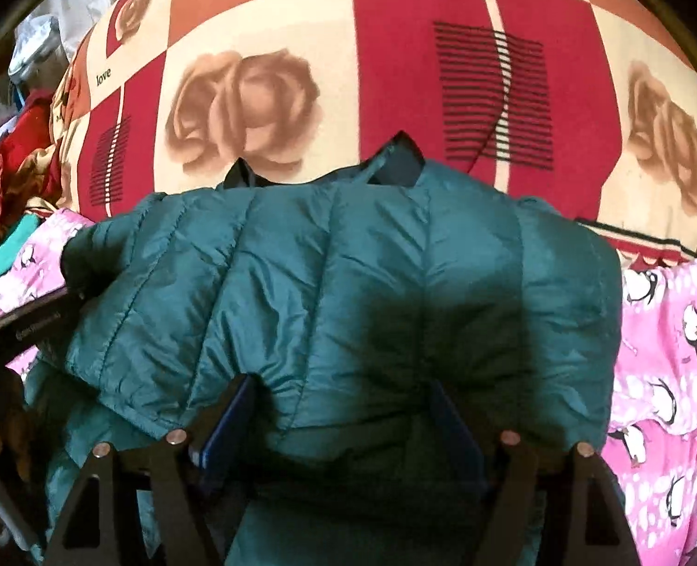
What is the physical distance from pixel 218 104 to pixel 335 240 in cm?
23.3

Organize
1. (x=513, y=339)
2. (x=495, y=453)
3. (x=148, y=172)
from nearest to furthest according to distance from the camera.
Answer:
(x=495, y=453) < (x=513, y=339) < (x=148, y=172)

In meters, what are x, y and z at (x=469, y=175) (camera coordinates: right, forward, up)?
(0.092, 0.192, 0.083)

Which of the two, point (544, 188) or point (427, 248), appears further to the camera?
point (544, 188)

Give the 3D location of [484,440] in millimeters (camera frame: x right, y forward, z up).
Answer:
(41, 67, -46)

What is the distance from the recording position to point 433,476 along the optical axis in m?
0.090

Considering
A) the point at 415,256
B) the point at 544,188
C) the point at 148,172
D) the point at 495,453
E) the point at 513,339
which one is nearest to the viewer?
the point at 495,453

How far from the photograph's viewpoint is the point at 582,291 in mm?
108

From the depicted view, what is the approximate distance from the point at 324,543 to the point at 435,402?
73 millimetres

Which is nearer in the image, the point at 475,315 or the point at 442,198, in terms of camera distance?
the point at 475,315

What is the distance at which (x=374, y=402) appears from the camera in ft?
0.345

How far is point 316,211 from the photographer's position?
5.72 inches

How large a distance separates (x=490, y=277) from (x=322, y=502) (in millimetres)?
121

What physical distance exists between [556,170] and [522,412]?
0.674ft

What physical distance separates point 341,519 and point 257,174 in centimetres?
27.0

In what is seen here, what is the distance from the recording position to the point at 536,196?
19.4 centimetres

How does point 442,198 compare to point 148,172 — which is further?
point 148,172

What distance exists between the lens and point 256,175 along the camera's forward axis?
0.233m

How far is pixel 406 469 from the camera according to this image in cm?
9.4

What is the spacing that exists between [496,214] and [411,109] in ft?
0.419

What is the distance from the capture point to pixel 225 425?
0.076m

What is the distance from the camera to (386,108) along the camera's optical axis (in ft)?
0.672

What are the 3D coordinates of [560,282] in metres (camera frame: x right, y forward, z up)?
(0.104, 0.111, 0.003)
